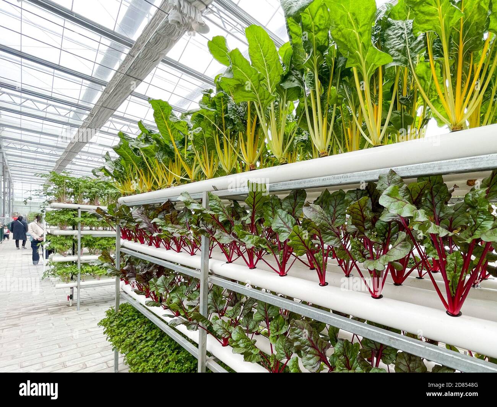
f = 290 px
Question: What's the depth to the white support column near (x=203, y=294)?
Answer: Around 194.8 centimetres.

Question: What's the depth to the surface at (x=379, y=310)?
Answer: Around 127.2 centimetres.

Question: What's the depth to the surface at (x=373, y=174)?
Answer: Around 132.6 centimetres.

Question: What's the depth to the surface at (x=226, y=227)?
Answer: Around 181.2 centimetres.

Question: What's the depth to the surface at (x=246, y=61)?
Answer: Around 160.9 centimetres.

